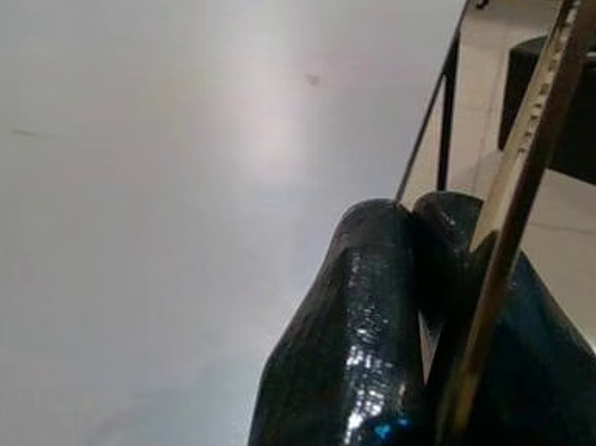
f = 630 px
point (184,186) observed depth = 41.1 cm.
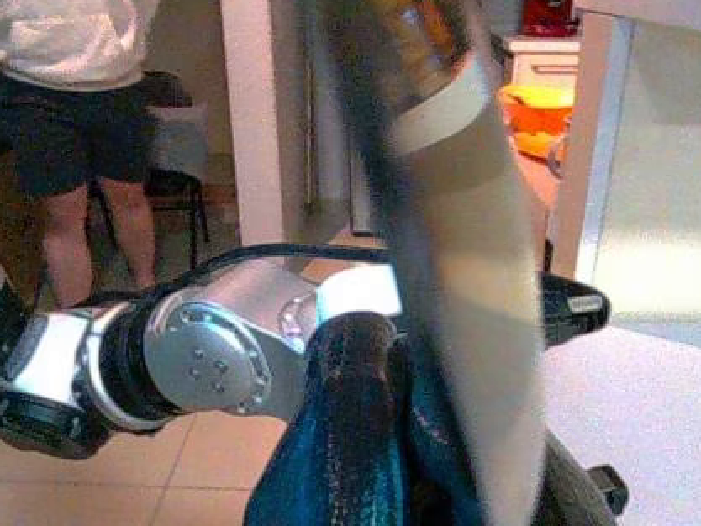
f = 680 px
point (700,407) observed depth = 55.0 cm.
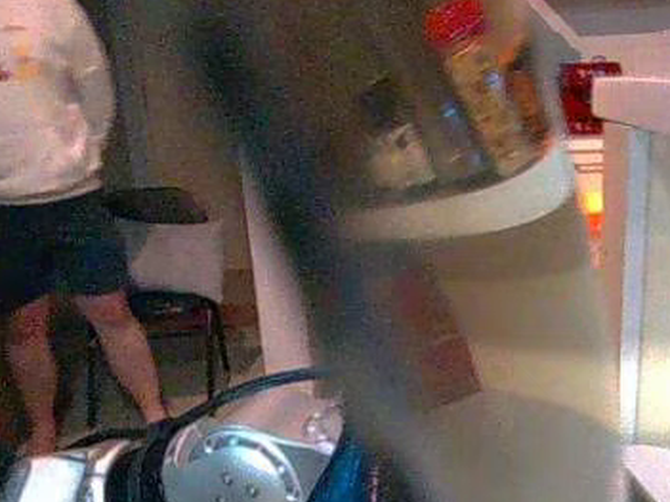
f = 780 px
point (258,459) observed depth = 32.5 cm.
